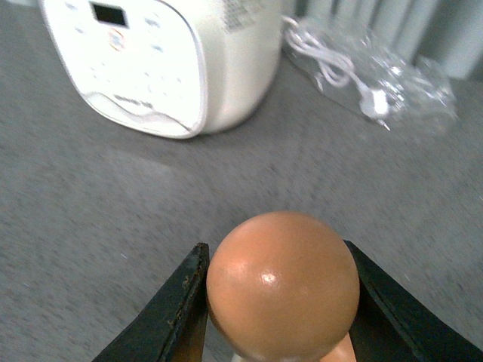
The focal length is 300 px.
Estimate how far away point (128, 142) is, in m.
0.332
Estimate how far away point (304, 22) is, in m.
0.431
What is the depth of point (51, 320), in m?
0.210
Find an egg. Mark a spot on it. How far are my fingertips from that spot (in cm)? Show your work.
Where the fingertips would meet: at (265, 252), depth ≈ 10.0 cm
Egg: at (282, 279), depth ≈ 7.2 cm
Forward = object depth - fingertip depth = 7.2 - 10.0 = -2.8 cm
Right of the fingertips ≈ 0.2 cm
Down from the fingertips ≈ 0.0 cm
Total distance = √(forward² + right² + down²) = √((-2.8)² + 0.2² + 0.0²) = 2.8 cm
